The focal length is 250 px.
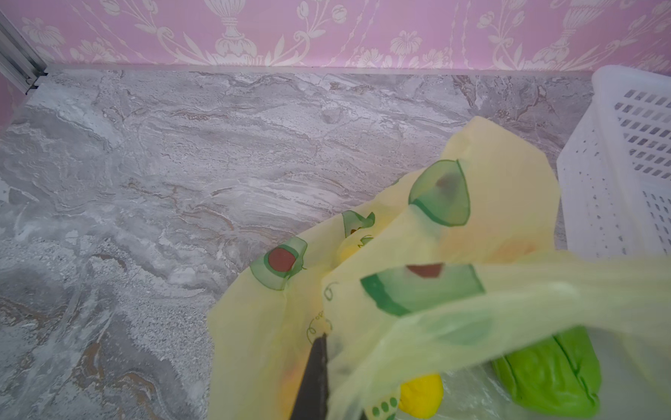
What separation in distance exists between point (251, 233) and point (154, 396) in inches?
5.69

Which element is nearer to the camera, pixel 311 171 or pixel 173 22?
pixel 311 171

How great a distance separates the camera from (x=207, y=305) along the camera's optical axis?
0.762 ft

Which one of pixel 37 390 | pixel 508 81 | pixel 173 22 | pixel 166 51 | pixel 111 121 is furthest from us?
pixel 508 81

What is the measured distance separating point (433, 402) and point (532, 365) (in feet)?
0.244

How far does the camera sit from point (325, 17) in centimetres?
37.7

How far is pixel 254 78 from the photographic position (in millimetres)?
387

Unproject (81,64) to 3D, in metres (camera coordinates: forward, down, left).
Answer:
(0.364, -0.204, 0.381)

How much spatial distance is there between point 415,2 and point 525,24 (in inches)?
7.63

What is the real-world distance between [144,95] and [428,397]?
467 mm

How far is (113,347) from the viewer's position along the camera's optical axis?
21.0cm

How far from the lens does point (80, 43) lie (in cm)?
37.4

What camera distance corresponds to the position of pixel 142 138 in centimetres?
31.5

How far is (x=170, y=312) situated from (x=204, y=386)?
0.068m

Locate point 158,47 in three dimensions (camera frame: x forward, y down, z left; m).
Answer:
(0.389, -0.241, 0.282)

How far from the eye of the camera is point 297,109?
36.3 centimetres

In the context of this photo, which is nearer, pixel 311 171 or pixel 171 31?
pixel 311 171

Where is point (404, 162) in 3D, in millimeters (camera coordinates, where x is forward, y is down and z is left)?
(333, -58, -90)

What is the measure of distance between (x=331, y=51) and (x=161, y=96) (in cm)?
26.8

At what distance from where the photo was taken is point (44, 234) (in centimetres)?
24.8

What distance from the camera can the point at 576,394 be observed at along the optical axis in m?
0.175

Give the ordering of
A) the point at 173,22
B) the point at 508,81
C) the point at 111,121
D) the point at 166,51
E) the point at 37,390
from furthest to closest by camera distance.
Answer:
the point at 508,81, the point at 166,51, the point at 173,22, the point at 111,121, the point at 37,390

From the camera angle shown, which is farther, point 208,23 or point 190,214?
point 208,23
